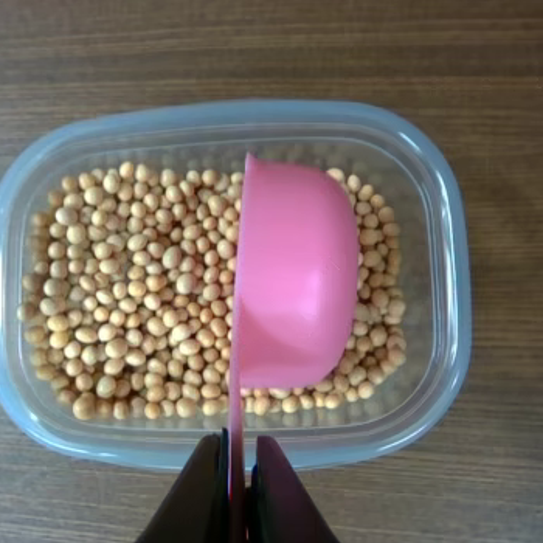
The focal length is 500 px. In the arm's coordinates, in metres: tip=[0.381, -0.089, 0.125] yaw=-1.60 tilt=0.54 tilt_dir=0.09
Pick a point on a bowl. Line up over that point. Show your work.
Bowl: pixel (346, 135)
Going straight down, the gripper lands at: (256, 396)
Offset right in the image ≈ 0.030 m
Offset up in the image ≈ 0.090 m
Image right, in the arm's axes = (cos(yaw), sin(yaw)) = (cos(-1.60), sin(-1.60)) = (-0.029, -1.000)
Image up, in the arm's axes = (-sin(yaw), cos(yaw)) = (1.000, -0.029)
Move = offset right · image right + offset up · image up = 0.030 · (-0.029, -1.000) + 0.090 · (1.000, -0.029) = (0.089, -0.033) m
New position = tip + move = (0.381, -0.089) + (0.089, -0.033) = (0.470, -0.122) m
Length of the move = √(0.089² + (-0.033)²) = 0.095 m
Lined up to begin with (within 0.02 m)? 0.095 ≥ 0.02, so no
